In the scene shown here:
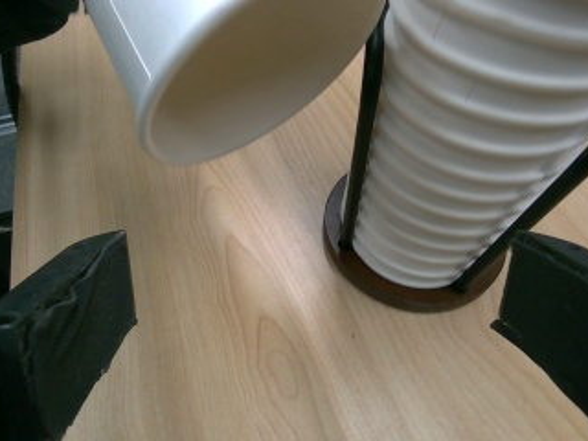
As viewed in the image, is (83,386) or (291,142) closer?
(83,386)

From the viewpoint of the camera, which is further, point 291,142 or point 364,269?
point 291,142

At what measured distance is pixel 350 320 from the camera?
215mm

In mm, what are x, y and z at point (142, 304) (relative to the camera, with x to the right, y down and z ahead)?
(-84, 46, 217)

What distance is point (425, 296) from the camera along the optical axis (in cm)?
21.1

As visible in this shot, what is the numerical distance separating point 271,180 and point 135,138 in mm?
111

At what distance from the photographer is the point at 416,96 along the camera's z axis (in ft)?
0.445

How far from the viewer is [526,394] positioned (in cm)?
19.4

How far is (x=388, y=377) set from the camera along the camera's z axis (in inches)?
7.79

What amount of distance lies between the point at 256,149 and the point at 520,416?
22.2 centimetres

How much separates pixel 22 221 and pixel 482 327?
11.05 inches

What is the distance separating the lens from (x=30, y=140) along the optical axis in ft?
0.953

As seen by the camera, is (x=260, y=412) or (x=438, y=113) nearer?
(x=438, y=113)

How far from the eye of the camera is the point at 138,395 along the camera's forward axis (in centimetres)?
18.8

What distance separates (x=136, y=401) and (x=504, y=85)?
7.77 inches

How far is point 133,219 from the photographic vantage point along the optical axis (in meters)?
0.251

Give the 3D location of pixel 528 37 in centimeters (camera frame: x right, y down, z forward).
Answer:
(6.1, -4.7, 10.5)

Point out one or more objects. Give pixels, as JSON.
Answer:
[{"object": "held cup", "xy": [230, 63]}]
